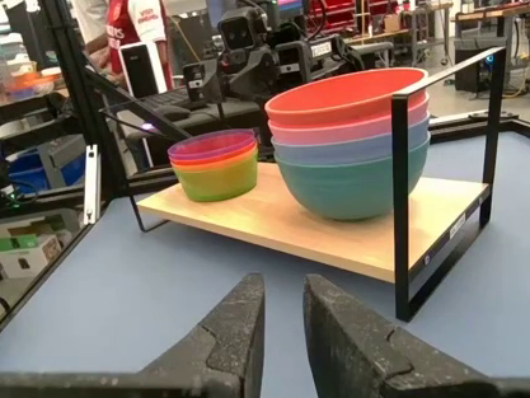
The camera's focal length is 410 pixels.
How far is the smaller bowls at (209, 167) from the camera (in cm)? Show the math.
Actual size ≈ 10.7 cm
Edge pixels: (175, 174), (257, 159)
Size in pixels = √((257 - 175)² + (174 - 159)²) = 83 px
Depth = focal length × actual size / size in pixels = 410 × 10.7 / 83 = 52.9 cm
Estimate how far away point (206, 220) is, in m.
0.475
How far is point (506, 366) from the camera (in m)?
0.270
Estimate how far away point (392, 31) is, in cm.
436.3
